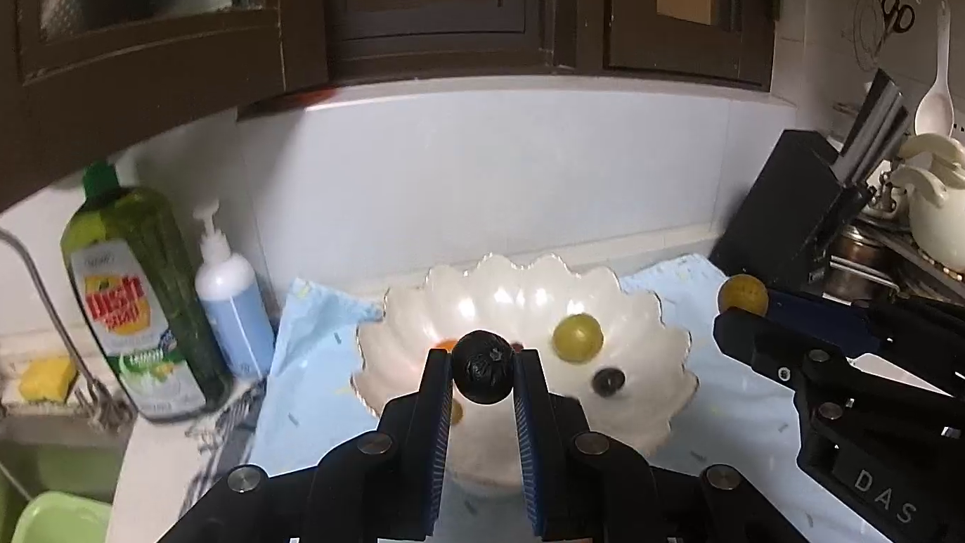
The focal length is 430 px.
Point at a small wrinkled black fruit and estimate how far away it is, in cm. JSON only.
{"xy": [483, 365], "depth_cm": 11.9}
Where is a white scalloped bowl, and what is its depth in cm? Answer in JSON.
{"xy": [656, 336], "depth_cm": 36.9}
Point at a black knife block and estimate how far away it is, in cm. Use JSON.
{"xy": [798, 211], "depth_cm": 40.2}
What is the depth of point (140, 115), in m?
0.186
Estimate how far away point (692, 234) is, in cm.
56.6
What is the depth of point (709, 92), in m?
0.496
